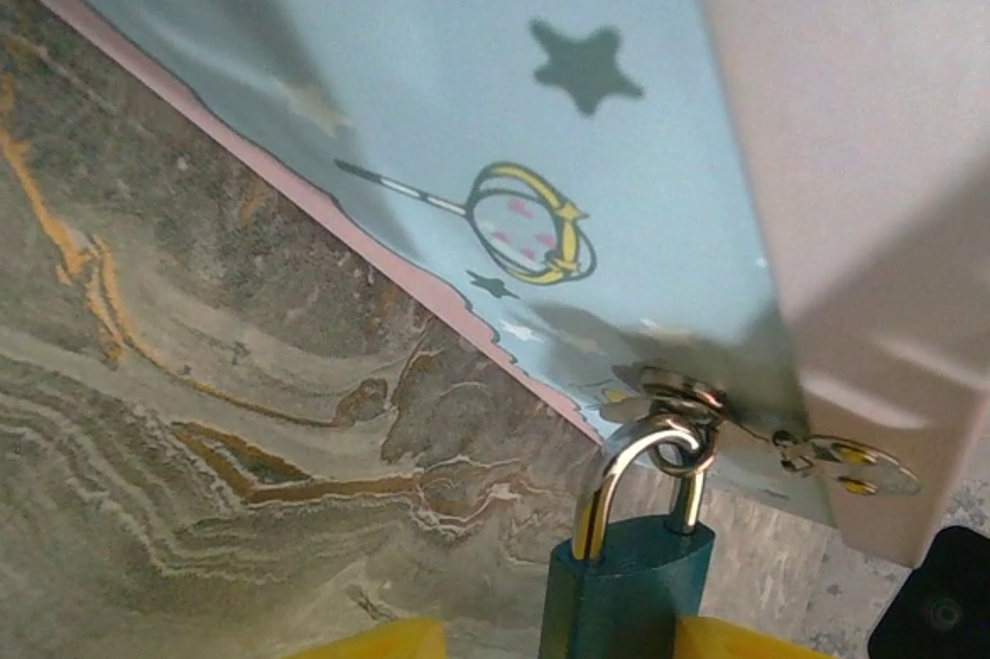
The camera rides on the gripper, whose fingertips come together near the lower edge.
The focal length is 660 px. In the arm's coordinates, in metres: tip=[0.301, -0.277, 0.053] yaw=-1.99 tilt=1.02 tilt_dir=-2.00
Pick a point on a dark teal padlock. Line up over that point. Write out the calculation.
Dark teal padlock: pixel (620, 615)
Going straight down, the gripper lands at: (364, 560)
Gap right in the image ≈ 0.000 m
Gap up in the image ≈ 0.013 m (as if seen from straight overhead; perspective puts the point's pixel below the landing spot)
Image right, in the arm's axes = (cos(yaw), sin(yaw)) = (cos(-1.99), sin(-1.99)) = (-0.407, -0.913)
Image up, in the arm's axes = (-sin(yaw), cos(yaw)) = (0.913, -0.407)
Move = gap right · image right + gap up · image up = 0.000 · (-0.407, -0.913) + 0.013 · (0.913, -0.407) = (0.012, -0.005) m
Target = tip + move = (0.301, -0.277) + (0.012, -0.005) = (0.313, -0.282) m
Distance to move = √(0.012² + (-0.005)²) = 0.013 m
Lined up to begin with (within 0.02 m)? 0.013 < 0.02, so yes
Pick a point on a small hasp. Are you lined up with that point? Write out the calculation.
Small hasp: pixel (691, 396)
Going straight down, the gripper lands at: (364, 560)
Gap right in the image ≈ 0.017 m
Gap up in the image ≈ 0.036 m
Image right, in the arm's axes = (cos(yaw), sin(yaw)) = (cos(-1.99), sin(-1.99)) = (-0.407, -0.913)
Image up, in the arm's axes = (-sin(yaw), cos(yaw)) = (0.913, -0.407)
Move = gap right · image right + gap up · image up = 0.017 · (-0.407, -0.913) + 0.036 · (0.913, -0.407) = (0.026, -0.030) m
Target = tip + move = (0.301, -0.277) + (0.026, -0.030) = (0.327, -0.307) m
Distance to move = √(0.026² + (-0.030)²) = 0.040 m
Lined up (within 0.02 m)? 0.040 ≥ 0.02, so no
